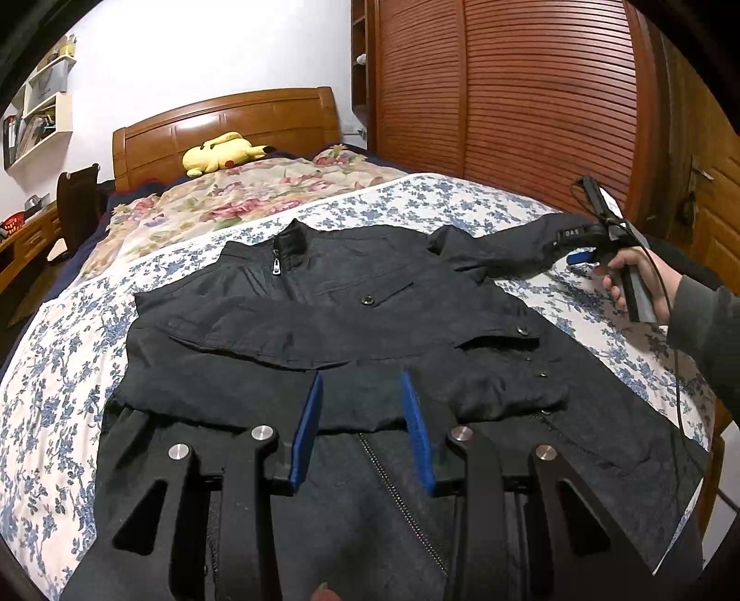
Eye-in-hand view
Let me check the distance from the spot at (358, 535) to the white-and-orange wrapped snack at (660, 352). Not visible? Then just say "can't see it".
can't see it
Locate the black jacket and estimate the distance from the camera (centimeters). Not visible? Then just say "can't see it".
(351, 323), 31.0 cm
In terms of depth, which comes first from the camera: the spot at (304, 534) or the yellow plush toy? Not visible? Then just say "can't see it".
The spot at (304, 534).
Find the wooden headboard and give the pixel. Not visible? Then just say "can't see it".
(241, 120)
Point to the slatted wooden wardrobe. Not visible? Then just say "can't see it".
(531, 101)
